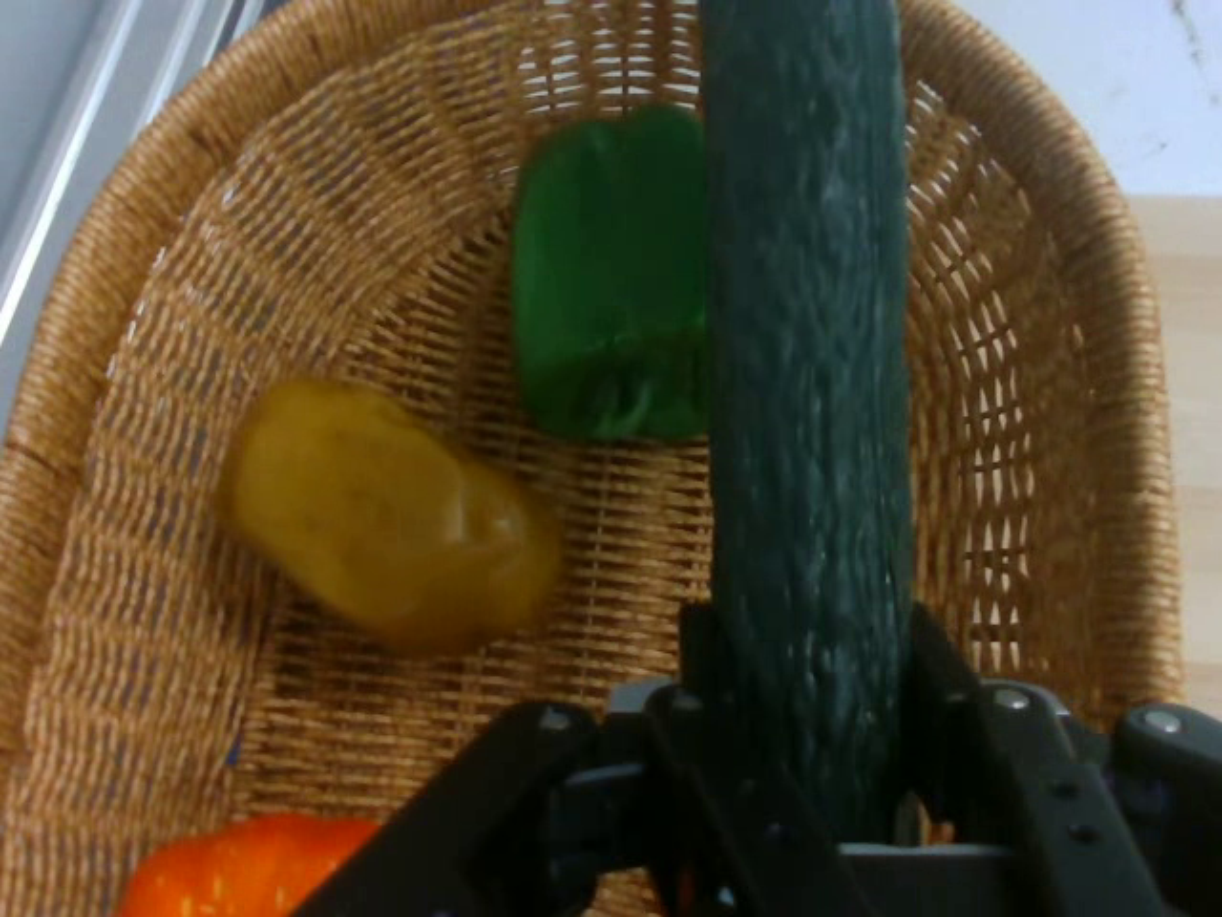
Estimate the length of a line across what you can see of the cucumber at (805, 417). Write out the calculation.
Physical span ≈ 2.6 cm
Edge pixels: (713, 419), (908, 415)
Apparent span = √((908 - 713)² + (419 - 415)²) = 195 px
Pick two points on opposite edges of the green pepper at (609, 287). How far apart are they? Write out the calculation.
Physical span ≈ 8.3 cm
Edge pixels: (609, 121), (609, 442)
Apparent span = 442 - 121 = 321 px
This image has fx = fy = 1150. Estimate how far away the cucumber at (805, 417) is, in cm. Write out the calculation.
Depth = focal length · physical span / apparent span = 1150 · 2.6 / 195 = 15.3 cm
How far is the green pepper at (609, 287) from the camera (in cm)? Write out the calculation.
Depth = focal length · physical span / apparent span = 1150 · 8.3 / 321 = 29.7 cm
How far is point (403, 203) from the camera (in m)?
0.351
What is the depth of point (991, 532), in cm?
29.7
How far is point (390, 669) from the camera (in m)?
0.317
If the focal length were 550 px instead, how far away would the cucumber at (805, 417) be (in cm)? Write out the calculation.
Depth = focal length · physical span / apparent span = 550 · 2.6 / 195 = 7.3 cm
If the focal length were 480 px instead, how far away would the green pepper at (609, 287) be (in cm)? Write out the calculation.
Depth = focal length · physical span / apparent span = 480 · 8.3 / 321 = 12.4 cm
